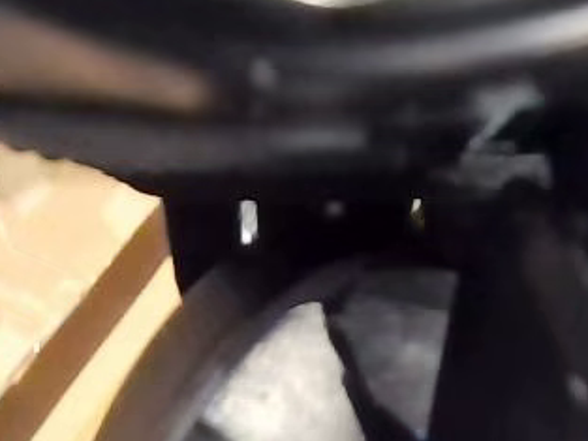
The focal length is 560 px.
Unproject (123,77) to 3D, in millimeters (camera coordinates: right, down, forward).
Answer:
(-15, -12, 53)

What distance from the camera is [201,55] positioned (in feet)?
0.17

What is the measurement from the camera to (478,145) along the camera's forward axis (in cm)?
5.5

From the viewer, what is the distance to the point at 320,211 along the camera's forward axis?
0.09 m

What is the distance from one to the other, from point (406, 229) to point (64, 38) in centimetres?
5.6

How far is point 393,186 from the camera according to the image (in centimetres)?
6.7

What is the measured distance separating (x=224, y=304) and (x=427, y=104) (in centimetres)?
5.0

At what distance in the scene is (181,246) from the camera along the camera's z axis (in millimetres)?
106

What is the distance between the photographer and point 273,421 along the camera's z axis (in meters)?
0.09

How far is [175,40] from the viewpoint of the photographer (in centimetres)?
5.0

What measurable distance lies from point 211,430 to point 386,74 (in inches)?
2.60

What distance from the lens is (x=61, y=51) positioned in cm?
5.2

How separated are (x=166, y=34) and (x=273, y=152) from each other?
0.047 feet

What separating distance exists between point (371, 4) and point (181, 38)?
16mm

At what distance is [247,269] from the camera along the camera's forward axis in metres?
0.09

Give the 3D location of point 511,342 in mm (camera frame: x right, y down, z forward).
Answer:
(21, 12, 51)

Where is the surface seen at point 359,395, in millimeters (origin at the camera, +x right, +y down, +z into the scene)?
(11, 30, 93)

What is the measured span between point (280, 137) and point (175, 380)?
45 mm
